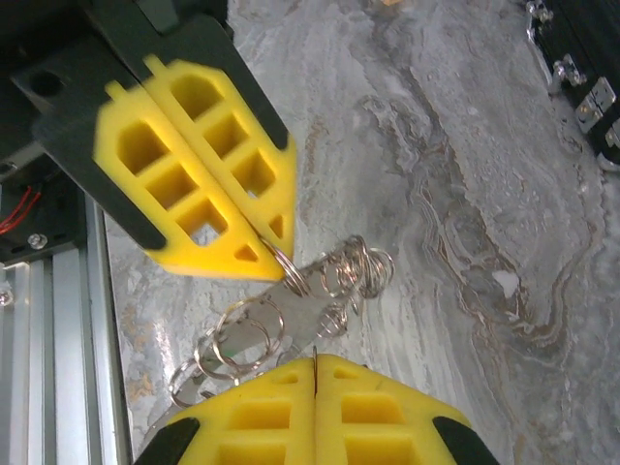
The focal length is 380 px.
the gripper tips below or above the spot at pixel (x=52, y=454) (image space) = Above.
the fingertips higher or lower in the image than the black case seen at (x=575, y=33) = Lower.
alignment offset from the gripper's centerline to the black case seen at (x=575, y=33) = Right 0.24 m, up 0.09 m.
